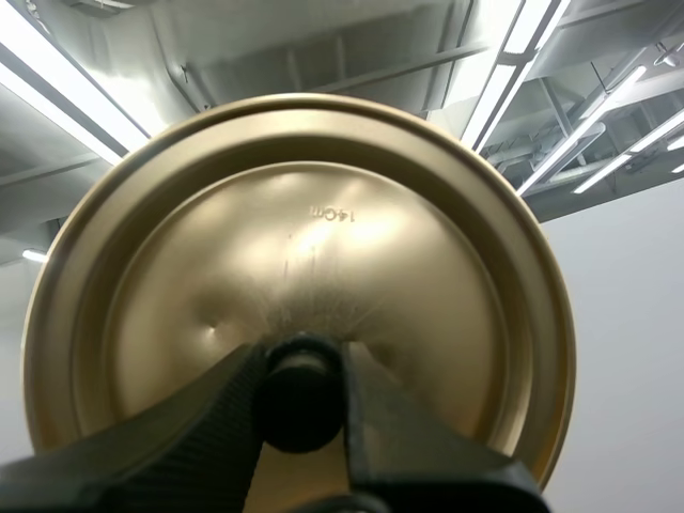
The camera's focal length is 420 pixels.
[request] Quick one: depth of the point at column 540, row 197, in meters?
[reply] Its depth is about 4.59 meters.
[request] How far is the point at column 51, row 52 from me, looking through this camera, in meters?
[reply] Approximately 1.42 meters.
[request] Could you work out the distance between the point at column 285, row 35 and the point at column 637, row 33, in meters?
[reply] Best guess: 1.90 meters.
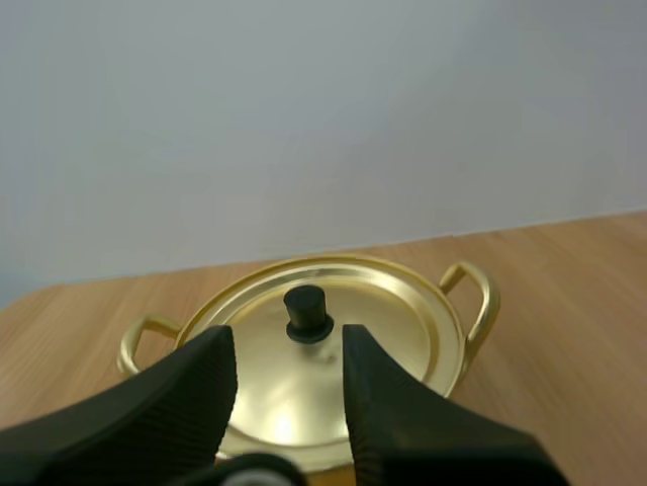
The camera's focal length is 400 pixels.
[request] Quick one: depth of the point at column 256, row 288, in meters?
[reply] Its depth is about 0.27 meters.
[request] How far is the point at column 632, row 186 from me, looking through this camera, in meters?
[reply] Approximately 0.44 meters.
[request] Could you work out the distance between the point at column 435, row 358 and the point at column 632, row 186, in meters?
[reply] Best guess: 0.39 meters.
